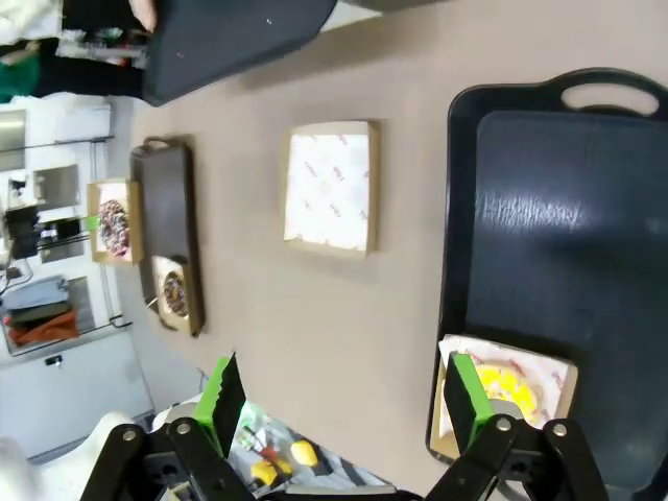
By how much does the camera's distance to the empty paper-lined box at (329, 187) exceed its distance to the surface at (474, 115)? Answer in centimeters. Round it. Digits only. -> 13
By how much does the camera's distance to the surface at (400, 114) exceed its distance to the surface at (492, 418)? Answer in centimeters. Round it. Digits only. -> 26
By how much does the camera's distance to the surface at (29, 395) exceed its distance to the surface at (277, 180)? Answer in centimeters. Round it. Digits only. -> 233
By how much does the camera's distance to the surface at (61, 410) exceed its distance to the surface at (607, 329)? Answer in centimeters. Round it. Digits only. -> 284
Using depth, how far is the empty paper-lined box at (329, 187) from the surface at (277, 180)? Answer in centimeters. Round it. Digits only. -> 10
